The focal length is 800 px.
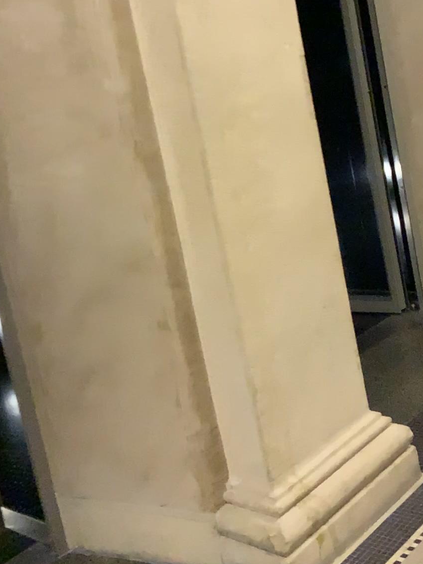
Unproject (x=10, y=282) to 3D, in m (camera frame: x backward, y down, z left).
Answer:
(-2.59, 0.00, 0.65)

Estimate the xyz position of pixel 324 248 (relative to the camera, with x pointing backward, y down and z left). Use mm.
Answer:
(-2543, -108, -362)

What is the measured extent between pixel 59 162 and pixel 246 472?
1.07 meters

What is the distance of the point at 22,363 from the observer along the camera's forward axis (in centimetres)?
266

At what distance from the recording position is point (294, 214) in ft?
8.03

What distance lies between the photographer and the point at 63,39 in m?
2.21

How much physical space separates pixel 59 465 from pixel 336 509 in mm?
911

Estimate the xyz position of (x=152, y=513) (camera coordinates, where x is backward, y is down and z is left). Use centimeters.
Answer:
(-259, 72, 18)

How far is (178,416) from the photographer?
7.93 feet

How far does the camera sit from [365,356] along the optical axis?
4081 mm

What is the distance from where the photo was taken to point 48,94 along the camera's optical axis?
2.29 meters

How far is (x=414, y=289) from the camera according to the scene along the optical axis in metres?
4.58

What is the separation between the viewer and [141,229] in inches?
90.1

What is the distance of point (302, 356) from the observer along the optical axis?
2.48 metres

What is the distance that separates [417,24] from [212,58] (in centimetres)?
228
